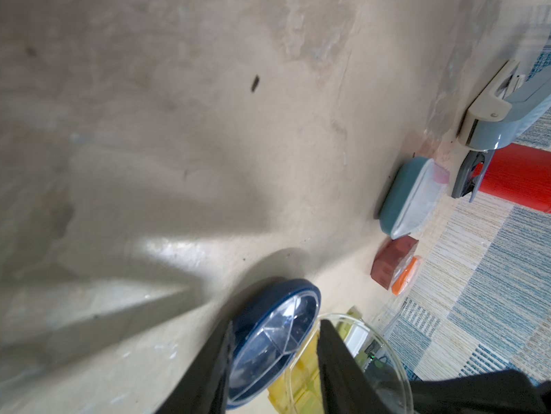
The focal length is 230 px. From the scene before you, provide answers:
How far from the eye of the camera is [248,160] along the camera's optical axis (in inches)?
3.10

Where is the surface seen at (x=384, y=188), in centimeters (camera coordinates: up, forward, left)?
(1.4, 18.1, -8.6)

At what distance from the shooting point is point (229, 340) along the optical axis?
0.268 feet

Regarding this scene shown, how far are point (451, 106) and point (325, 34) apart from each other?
0.206 metres

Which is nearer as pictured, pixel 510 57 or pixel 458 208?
pixel 510 57

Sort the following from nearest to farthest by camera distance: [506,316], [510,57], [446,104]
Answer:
[446,104] → [510,57] → [506,316]

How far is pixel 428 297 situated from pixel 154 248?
0.861 metres

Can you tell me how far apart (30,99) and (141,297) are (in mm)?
55

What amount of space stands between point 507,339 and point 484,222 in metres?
0.282

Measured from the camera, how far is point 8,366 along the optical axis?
0.057 m

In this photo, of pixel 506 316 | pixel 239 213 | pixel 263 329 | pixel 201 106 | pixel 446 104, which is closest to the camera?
pixel 201 106

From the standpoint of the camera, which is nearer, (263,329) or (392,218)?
(263,329)

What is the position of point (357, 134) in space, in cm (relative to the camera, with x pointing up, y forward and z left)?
(3.5, 11.9, -4.3)

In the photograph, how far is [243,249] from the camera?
9.5 cm

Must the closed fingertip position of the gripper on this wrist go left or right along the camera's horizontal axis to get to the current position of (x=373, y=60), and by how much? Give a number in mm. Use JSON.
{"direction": "right", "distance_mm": 43}

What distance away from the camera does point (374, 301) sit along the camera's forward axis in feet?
1.151

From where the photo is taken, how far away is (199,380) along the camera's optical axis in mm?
64

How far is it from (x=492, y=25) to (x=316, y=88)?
236 mm

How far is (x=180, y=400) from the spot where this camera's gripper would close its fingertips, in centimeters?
4.5

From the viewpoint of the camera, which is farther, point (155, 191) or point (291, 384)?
point (291, 384)

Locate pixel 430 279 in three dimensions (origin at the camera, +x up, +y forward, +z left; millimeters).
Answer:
(-208, 712, -478)

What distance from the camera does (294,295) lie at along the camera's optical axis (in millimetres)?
116

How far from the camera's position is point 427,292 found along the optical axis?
0.719 m

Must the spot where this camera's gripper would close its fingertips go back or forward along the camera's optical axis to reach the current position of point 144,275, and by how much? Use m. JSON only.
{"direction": "back", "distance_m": 0.026}

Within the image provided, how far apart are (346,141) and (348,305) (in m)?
0.195

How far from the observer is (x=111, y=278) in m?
0.064

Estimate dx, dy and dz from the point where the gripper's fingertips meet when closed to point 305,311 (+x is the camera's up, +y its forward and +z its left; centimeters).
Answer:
(-0.9, 4.1, -1.7)
